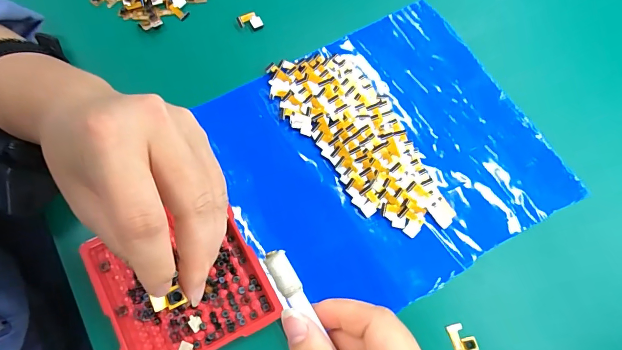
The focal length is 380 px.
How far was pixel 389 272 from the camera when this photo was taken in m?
0.261

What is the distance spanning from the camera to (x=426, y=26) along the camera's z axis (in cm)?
33.2

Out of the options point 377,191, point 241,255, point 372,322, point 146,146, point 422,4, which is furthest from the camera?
point 422,4

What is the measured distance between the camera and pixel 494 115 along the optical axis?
30.9cm

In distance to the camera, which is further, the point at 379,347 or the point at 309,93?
the point at 309,93

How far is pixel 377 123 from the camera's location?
293 mm

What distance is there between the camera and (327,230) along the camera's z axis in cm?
26.7

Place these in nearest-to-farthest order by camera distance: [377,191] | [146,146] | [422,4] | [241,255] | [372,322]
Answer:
[146,146]
[372,322]
[241,255]
[377,191]
[422,4]

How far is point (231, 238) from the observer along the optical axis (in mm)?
251

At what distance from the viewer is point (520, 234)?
0.278 metres

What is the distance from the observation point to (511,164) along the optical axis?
29.7 centimetres

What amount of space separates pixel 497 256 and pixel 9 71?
0.320 metres

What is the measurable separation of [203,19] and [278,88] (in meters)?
0.092

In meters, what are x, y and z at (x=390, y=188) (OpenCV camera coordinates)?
(0.054, 0.010, 0.276)

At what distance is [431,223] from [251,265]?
0.127 meters

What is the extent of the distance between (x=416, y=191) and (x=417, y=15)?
154 millimetres

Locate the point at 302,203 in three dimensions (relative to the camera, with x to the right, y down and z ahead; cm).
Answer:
(-0.7, 2.1, 26.9)

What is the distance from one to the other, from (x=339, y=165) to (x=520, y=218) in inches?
5.11

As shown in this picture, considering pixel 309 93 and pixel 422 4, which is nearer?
pixel 309 93

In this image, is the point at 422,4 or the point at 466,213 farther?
the point at 422,4

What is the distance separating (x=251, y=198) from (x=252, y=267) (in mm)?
48

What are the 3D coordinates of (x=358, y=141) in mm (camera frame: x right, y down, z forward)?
(33, -24, 285)

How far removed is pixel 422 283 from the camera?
0.851 feet
